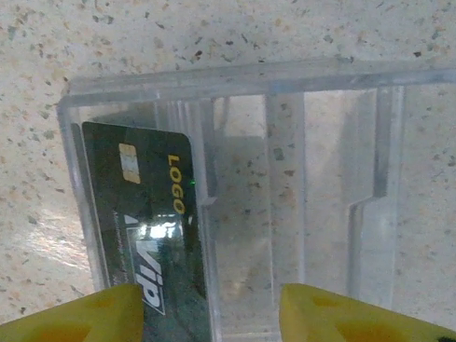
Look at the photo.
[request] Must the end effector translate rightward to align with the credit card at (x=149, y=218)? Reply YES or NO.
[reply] NO
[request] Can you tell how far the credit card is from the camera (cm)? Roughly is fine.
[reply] 10
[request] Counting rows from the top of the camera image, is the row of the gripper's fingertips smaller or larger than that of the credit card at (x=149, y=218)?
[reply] larger
